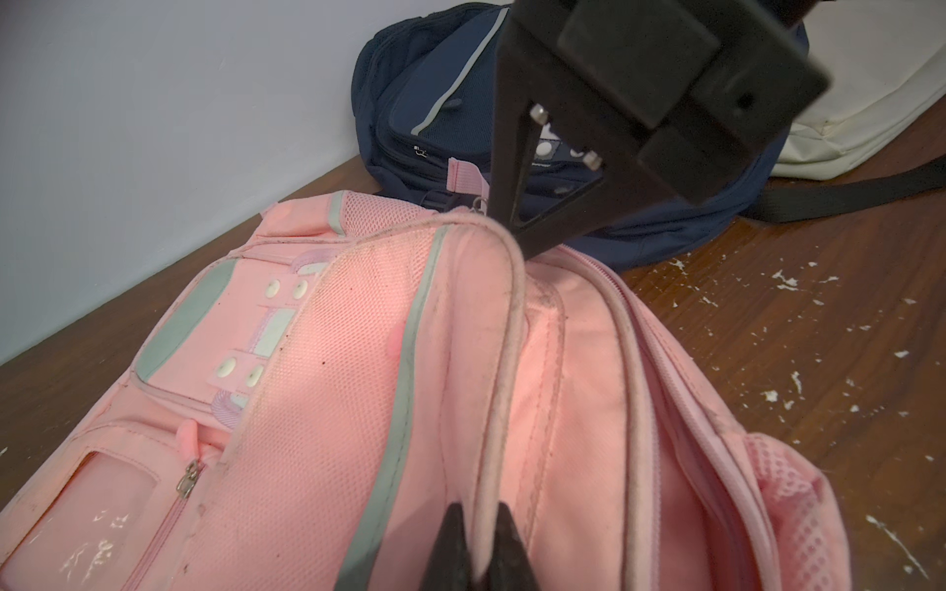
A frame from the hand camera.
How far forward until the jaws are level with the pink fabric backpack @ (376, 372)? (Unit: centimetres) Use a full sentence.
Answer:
For the fingertips to be even with the pink fabric backpack @ (376, 372), the arm must advance 6.3 centimeters.
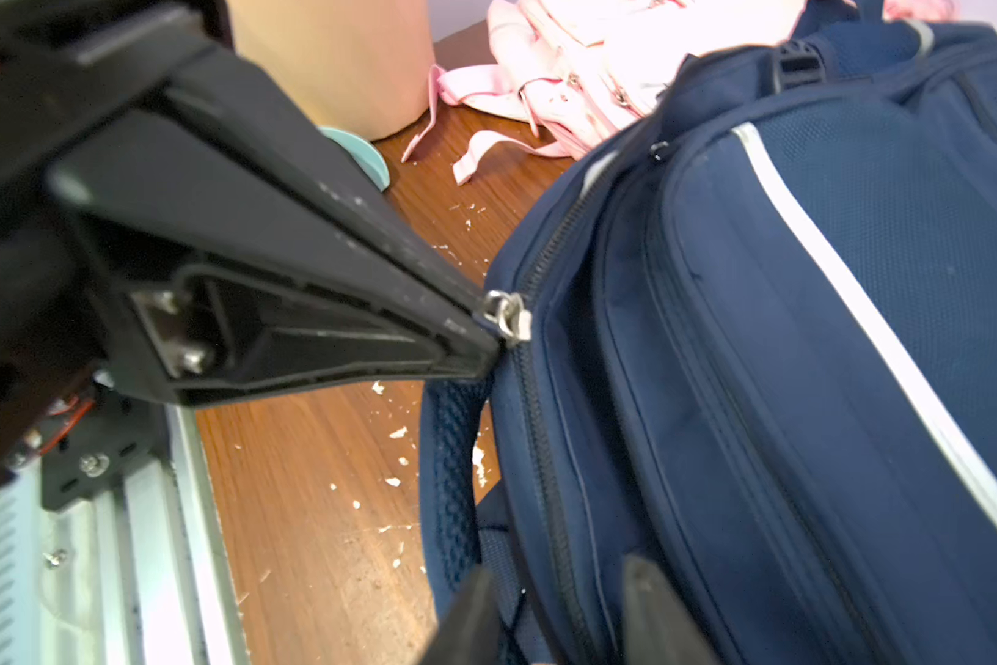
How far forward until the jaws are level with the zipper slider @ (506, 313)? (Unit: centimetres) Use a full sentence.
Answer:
For the fingertips to be even with the zipper slider @ (506, 313), the arm must advance 3.7 centimeters.
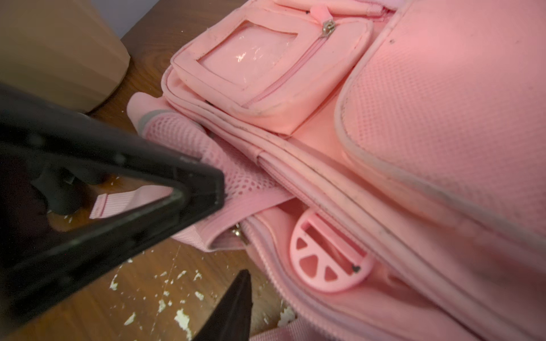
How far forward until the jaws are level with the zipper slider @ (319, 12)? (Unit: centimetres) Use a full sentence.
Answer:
For the fingertips to be even with the zipper slider @ (319, 12), the arm must advance 15.0 centimeters.
